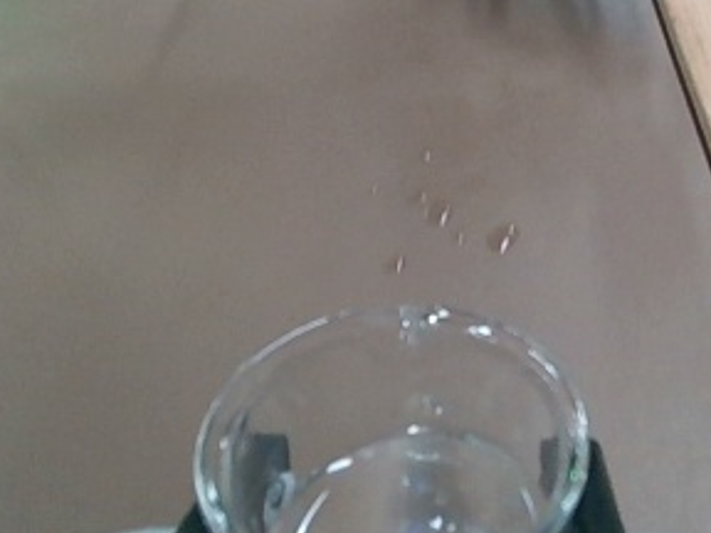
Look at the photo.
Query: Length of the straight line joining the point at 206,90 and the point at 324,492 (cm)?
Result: About 42.5 cm.
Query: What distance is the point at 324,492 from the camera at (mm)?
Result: About 161 mm.
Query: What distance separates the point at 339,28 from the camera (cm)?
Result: About 57.8 cm.
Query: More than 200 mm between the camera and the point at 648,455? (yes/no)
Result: Yes.
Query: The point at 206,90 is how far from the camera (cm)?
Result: About 55.5 cm.
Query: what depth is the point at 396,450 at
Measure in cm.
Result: About 16.5 cm.
